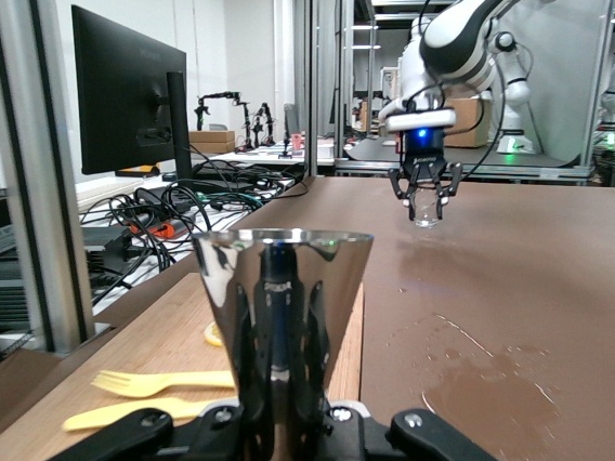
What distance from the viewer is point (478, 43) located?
0.659 metres

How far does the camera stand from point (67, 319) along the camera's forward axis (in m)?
0.394

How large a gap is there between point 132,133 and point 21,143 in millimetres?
674

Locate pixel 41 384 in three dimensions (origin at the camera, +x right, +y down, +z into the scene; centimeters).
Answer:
(-22.4, 13.0, 35.7)

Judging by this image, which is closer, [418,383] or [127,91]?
[418,383]

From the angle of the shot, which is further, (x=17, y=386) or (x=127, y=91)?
(x=127, y=91)

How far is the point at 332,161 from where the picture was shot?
2.044 m

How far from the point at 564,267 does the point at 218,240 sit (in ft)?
2.231

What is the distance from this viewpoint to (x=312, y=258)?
10.2 centimetres

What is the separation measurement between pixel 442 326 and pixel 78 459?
0.421 m

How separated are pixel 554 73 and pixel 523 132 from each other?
356 millimetres

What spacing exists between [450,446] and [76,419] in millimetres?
290

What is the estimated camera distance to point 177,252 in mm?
714

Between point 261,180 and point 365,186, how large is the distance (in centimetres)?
33.3

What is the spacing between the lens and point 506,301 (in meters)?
0.526

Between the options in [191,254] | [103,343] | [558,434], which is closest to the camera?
[558,434]

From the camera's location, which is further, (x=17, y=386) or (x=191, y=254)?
(x=191, y=254)

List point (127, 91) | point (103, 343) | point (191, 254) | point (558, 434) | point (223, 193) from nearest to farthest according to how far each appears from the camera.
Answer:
1. point (558, 434)
2. point (103, 343)
3. point (191, 254)
4. point (127, 91)
5. point (223, 193)

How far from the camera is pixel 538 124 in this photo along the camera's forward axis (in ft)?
8.128

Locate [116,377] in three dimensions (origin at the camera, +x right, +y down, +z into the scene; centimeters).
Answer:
(-15.1, 11.6, 33.5)

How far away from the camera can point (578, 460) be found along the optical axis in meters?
0.284

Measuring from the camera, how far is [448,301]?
0.526 m

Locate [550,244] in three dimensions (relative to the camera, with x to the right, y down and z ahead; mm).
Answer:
(444, 24, 753)
